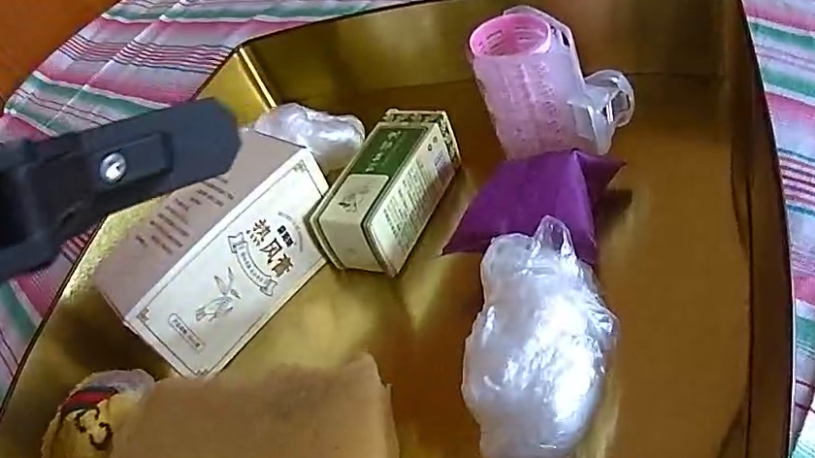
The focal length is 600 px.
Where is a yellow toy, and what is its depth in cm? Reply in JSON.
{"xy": [82, 426], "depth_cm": 15.9}
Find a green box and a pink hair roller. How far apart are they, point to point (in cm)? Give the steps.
Green box: pixel (388, 198), depth ≈ 22.5 cm
Pink hair roller: pixel (529, 86), depth ≈ 21.3 cm
Difference across the image ≈ 6.8 cm
Depth difference = 22.5 − 21.3 = 1.2 cm
Straight-line distance = √(difference across the image² + depth difference²) = √(6.8² + 1.2²) = 6.9 cm
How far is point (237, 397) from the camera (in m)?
0.156
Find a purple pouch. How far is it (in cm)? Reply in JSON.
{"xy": [543, 198], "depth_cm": 20.7}
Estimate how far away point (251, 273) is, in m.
0.224
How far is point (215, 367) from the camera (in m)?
0.228
